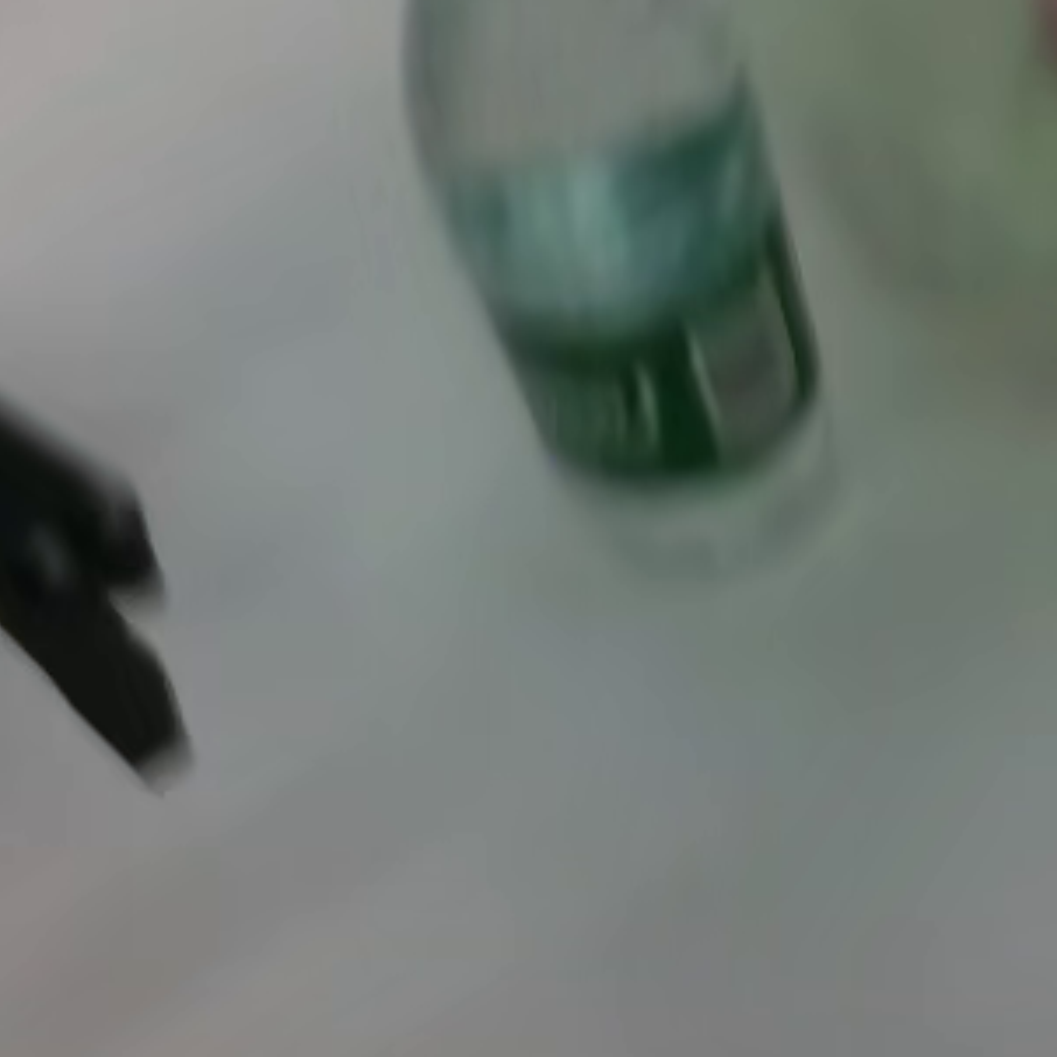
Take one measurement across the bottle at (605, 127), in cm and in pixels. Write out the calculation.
Actual span ≈ 5.8 cm
Edge pixels: (430, 184), (746, 83)
Span in the image = sqrt((746 - 430)^2 + (184 - 83)^2) = 332 px
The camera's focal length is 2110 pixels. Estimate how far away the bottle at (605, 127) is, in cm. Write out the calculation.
Distance from the camera = focal length * actual span / span in the image = 2110 * 5.8 / 332 = 36.9 cm
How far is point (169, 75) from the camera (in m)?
0.549
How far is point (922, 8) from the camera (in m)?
0.488
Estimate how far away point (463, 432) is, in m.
0.451
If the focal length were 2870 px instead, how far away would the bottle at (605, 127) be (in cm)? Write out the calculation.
Distance from the camera = focal length * actual span / span in the image = 2870 * 5.8 / 332 = 50.1 cm
